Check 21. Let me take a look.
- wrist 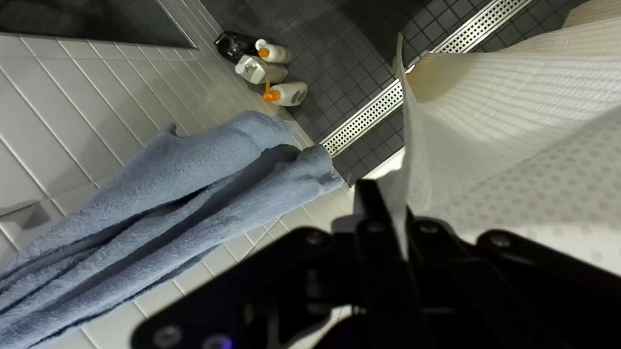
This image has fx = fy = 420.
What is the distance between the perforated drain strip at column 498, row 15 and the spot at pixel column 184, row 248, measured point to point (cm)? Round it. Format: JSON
{"estimate_cm": 125}

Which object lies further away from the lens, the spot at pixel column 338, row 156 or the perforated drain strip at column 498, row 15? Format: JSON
{"estimate": "spot at pixel column 338, row 156"}

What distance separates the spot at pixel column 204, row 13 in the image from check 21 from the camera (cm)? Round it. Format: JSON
{"estimate_cm": 147}

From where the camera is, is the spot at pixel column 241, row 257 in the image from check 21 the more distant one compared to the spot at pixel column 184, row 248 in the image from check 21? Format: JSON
{"estimate": true}

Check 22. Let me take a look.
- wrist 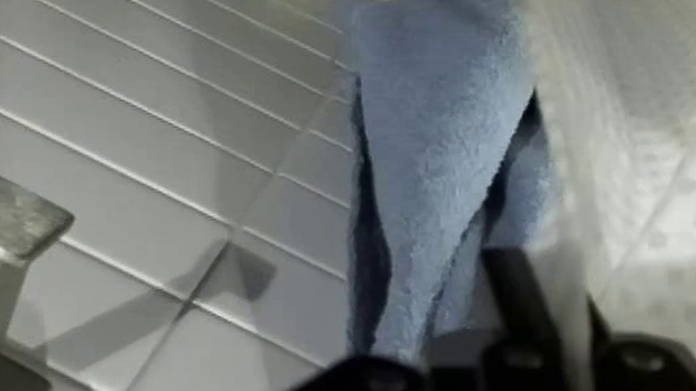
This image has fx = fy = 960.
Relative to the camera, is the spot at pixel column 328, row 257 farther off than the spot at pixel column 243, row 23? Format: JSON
{"estimate": false}

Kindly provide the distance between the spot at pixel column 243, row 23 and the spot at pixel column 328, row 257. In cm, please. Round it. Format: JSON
{"estimate_cm": 31}

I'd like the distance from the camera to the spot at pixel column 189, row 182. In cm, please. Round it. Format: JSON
{"estimate_cm": 51}

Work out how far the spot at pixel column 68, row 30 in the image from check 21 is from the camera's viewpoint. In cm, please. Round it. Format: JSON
{"estimate_cm": 172}

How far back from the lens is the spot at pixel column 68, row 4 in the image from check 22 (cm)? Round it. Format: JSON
{"estimate_cm": 64}

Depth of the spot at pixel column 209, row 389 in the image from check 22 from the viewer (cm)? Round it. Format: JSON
{"estimate_cm": 38}

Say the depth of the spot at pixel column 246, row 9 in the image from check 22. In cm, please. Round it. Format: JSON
{"estimate_cm": 79}

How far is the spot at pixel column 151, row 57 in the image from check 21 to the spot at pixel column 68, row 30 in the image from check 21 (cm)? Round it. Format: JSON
{"estimate_cm": 103}

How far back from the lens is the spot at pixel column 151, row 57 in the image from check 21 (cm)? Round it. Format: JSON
{"estimate_cm": 97}

